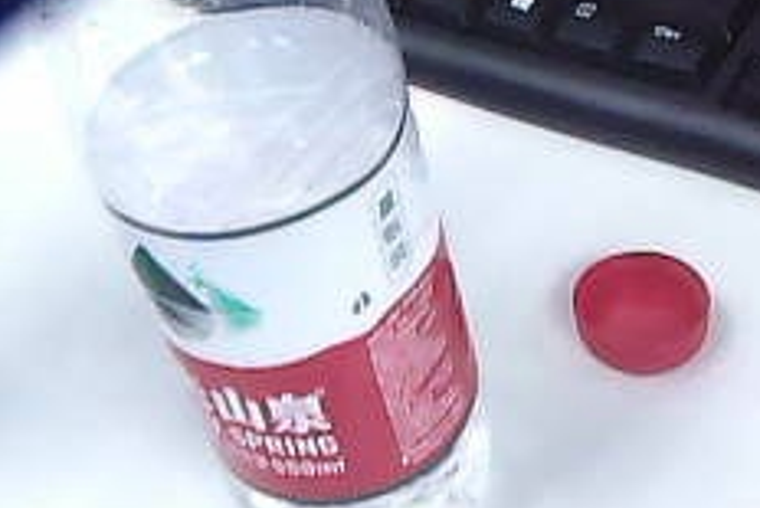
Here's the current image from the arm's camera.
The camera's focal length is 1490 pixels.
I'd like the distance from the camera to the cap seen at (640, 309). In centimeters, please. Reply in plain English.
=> The cap seen at (640, 309) is at a depth of 37.3cm.
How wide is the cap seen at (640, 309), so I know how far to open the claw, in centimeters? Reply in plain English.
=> The estimated width of the cap seen at (640, 309) is 3.3cm.
